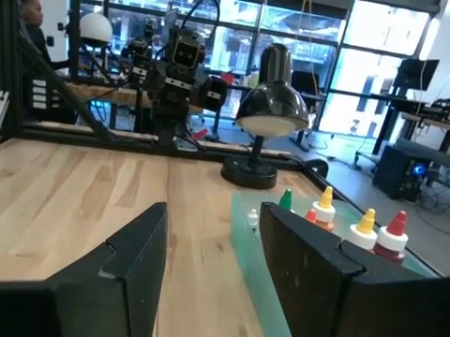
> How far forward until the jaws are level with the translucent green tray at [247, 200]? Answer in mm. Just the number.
307
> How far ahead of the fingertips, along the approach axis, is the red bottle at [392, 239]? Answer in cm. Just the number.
17.7
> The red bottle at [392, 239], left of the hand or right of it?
right
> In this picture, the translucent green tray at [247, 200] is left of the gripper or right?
right
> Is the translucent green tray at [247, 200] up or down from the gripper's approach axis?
down
